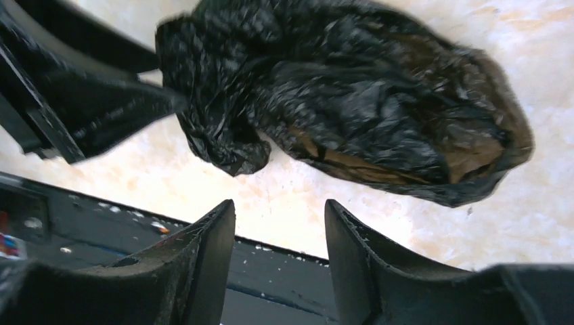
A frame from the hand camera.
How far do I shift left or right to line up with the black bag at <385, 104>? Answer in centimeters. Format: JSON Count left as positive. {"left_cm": -6.7}
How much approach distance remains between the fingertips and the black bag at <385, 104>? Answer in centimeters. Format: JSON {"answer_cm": 6.9}
